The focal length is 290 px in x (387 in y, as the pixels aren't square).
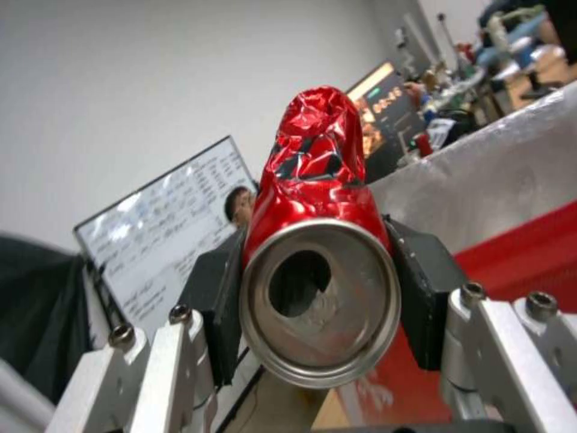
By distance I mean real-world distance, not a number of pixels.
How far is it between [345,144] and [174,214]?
7.897 feet

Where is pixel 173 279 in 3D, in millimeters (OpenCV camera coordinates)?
(-889, 340, 2268)

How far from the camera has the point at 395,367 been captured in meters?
0.229

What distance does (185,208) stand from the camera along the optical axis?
7.882ft

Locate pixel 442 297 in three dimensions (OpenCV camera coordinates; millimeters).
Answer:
(42, 16, 80)

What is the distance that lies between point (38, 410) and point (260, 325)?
3.142ft

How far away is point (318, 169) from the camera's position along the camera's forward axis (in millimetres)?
108

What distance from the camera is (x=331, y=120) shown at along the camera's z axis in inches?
4.97

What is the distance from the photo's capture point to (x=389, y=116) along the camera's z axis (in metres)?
1.380

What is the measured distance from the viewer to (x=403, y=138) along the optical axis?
137.5 cm

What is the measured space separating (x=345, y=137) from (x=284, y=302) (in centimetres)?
5.7

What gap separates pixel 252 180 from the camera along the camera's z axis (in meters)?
2.764

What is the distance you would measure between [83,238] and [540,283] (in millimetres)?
2339

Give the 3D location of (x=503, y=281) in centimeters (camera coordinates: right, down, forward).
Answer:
(11.7, 2.5, 15.7)

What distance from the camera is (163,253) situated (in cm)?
224.4

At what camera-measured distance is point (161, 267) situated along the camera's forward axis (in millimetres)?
2221
